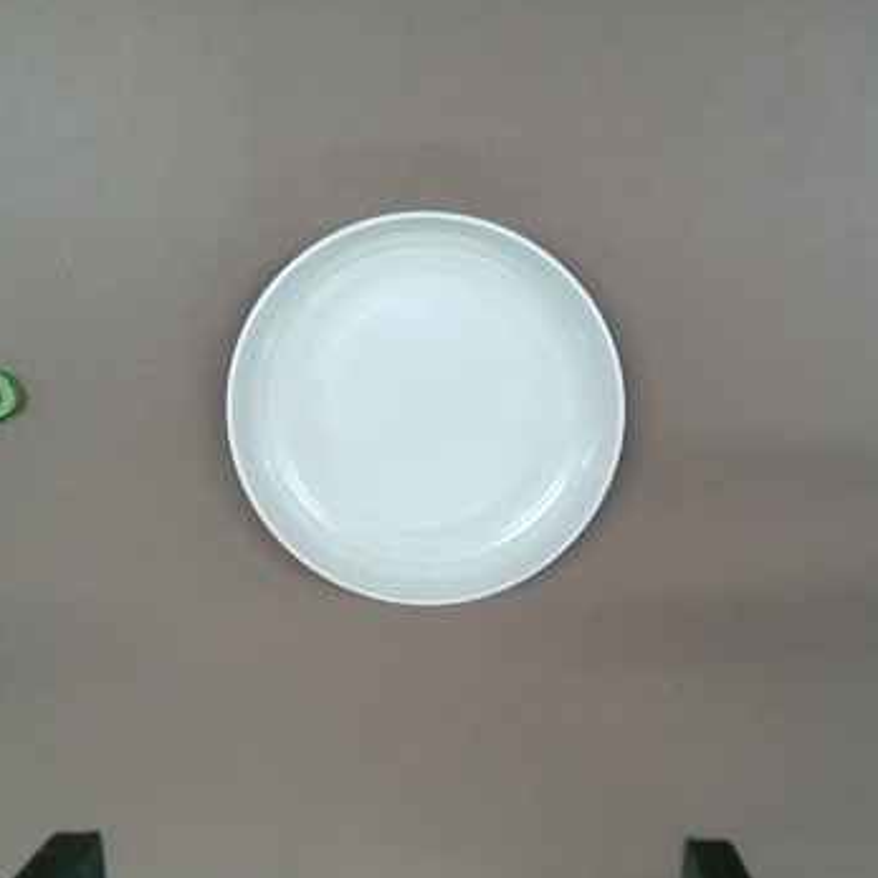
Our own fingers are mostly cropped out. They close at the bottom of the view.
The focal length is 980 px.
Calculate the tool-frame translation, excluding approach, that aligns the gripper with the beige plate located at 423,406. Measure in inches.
left 0.3 in, then up 2.8 in

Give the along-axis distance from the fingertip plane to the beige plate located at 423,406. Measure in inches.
roughly 13.9 in

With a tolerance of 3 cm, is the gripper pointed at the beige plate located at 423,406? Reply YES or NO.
NO

